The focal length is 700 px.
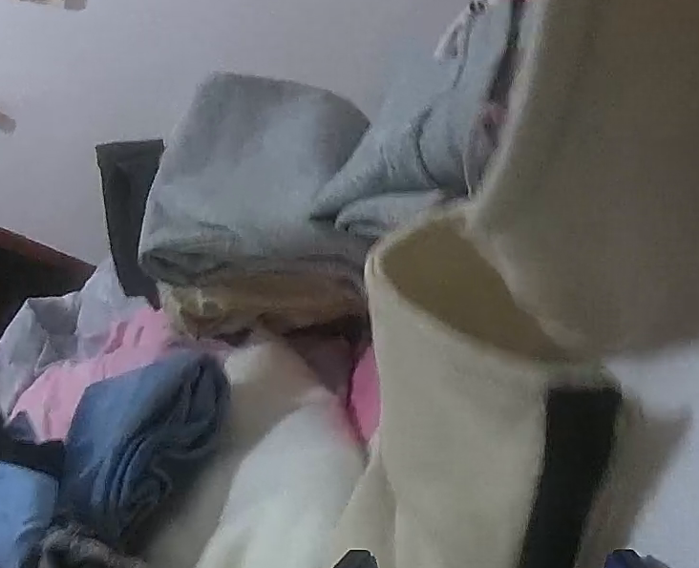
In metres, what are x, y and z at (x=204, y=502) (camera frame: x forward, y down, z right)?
(0.460, 0.143, -0.101)

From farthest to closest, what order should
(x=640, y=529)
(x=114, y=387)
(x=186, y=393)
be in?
(x=114, y=387), (x=186, y=393), (x=640, y=529)

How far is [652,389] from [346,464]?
0.938 feet

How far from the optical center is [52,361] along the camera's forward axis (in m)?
0.88

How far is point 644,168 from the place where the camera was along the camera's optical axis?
0.12 metres

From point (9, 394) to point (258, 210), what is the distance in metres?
0.53

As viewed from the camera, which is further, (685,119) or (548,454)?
(548,454)

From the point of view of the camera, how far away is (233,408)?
516 millimetres

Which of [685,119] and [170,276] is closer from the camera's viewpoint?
[685,119]

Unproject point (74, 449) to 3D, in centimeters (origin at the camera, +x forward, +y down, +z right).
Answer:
(49.9, 11.4, -21.0)

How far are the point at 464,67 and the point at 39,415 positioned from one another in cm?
54.2

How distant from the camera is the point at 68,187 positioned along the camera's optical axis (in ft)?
6.67

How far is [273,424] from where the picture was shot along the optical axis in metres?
0.50

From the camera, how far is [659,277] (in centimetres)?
13.8

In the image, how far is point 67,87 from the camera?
5.927ft

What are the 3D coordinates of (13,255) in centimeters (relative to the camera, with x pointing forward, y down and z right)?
(226.7, -13.4, -116.2)

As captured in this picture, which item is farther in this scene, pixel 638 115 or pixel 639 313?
pixel 639 313

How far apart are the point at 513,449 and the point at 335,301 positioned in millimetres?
399

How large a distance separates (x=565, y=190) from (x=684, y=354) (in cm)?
5.5

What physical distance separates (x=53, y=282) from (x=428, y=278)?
239.7 centimetres

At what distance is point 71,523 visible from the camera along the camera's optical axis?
0.41m

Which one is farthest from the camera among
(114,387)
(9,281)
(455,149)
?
(9,281)

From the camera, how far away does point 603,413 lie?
146mm
